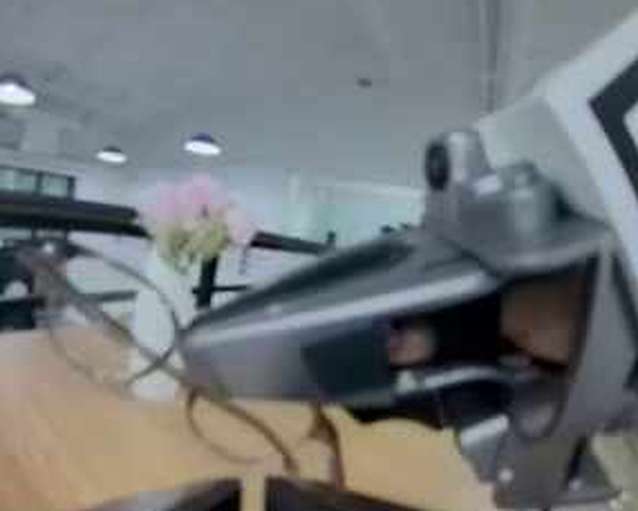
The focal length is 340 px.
Taking depth into account, point (155, 326) and point (101, 164) are 636 cm apart.
Between point (101, 164) and point (16, 447), the one that comes first in depth is point (16, 447).
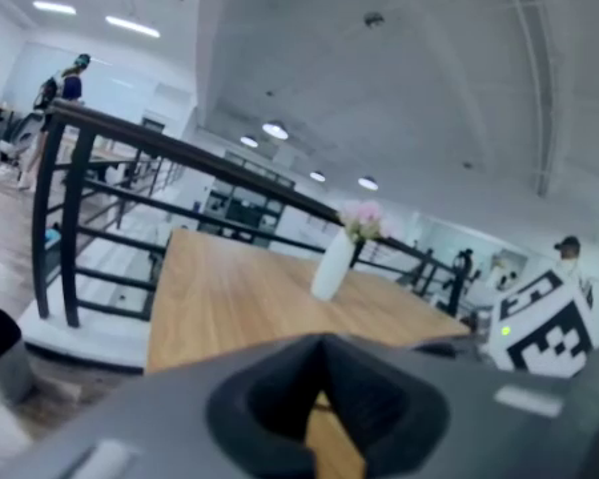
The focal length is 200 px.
Taking depth into account, point (433, 133) and the vase seen at (330, 268) are 428 cm apart.
Between the vase seen at (330, 268) and point (433, 133), the one that comes first in depth is the vase seen at (330, 268).
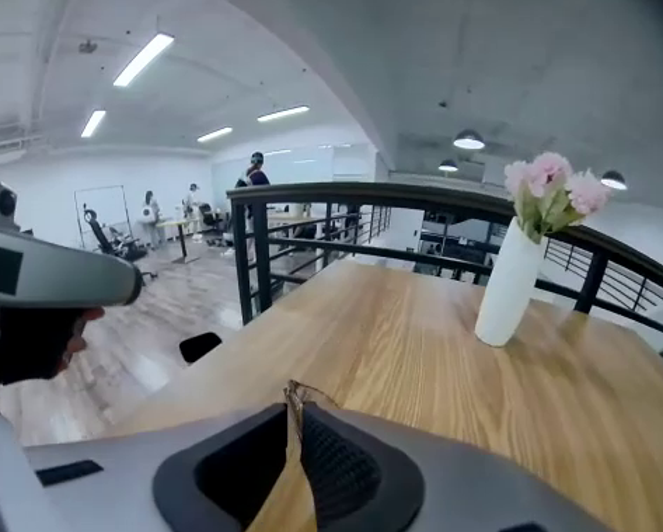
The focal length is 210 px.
Taking depth into account, point (360, 136) and point (310, 142) are 112 cm apart.
Between point (152, 337) and point (310, 142), the one that comes first in depth is point (152, 337).
